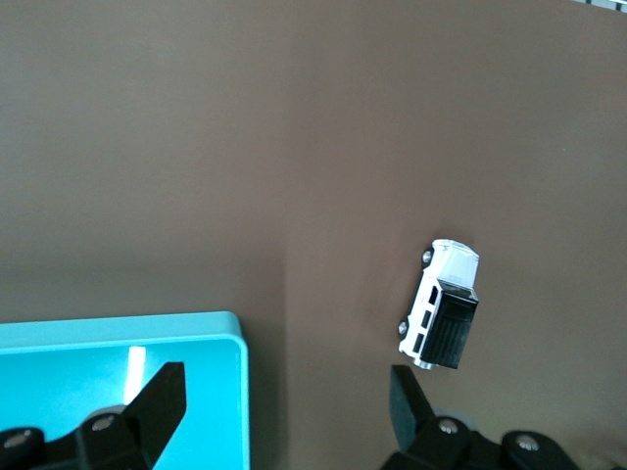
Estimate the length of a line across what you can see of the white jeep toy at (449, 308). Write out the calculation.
Real size: about 5.7 cm
Endpoints: (415, 296), (472, 316)
Size in pixels = sqrt((472 - 415)^2 + (316 - 296)^2) = 60 px
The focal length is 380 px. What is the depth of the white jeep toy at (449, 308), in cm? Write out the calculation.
Depth = focal length * real size / size in pixels = 380 * 5.7 / 60 = 36.1 cm
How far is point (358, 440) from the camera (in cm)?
41.0
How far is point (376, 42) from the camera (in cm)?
38.2
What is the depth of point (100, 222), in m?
0.351
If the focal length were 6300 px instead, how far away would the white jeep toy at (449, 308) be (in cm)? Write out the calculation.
Depth = focal length * real size / size in pixels = 6300 * 5.7 / 60 = 598.5 cm
